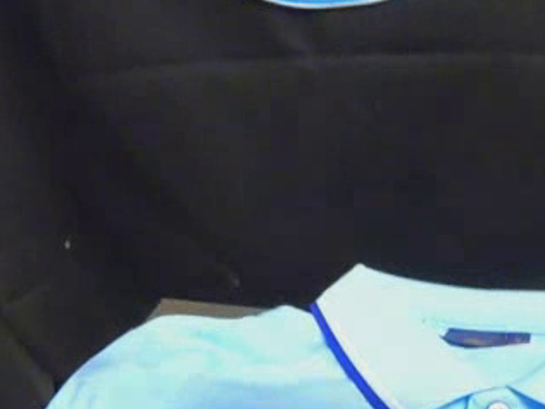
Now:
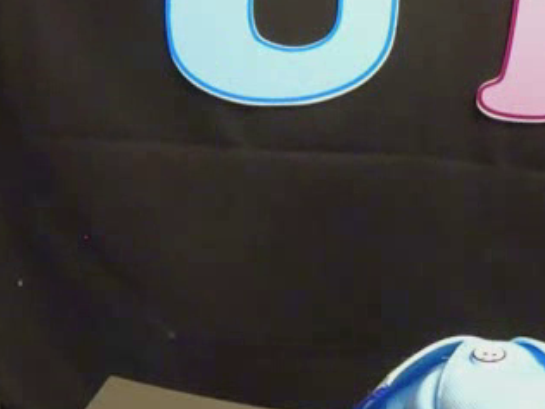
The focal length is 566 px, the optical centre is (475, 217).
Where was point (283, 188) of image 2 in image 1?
[356, 100]
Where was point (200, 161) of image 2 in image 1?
[261, 78]
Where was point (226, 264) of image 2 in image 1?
[297, 192]
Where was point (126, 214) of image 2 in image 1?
[182, 147]
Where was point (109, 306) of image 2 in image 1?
[168, 254]
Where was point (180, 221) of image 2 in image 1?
[242, 148]
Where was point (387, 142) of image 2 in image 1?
[467, 40]
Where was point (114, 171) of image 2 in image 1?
[165, 101]
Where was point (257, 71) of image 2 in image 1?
out of view
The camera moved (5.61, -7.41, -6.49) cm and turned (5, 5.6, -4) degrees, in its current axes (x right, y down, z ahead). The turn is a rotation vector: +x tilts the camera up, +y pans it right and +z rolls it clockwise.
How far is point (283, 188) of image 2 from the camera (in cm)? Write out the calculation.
In image 1: (356, 100)
Lens distortion: too large to triangulate
Depth ≈ 72.3 cm
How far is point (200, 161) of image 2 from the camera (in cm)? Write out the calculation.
In image 1: (261, 78)
Lens distortion: too large to triangulate
Depth ≈ 68.9 cm
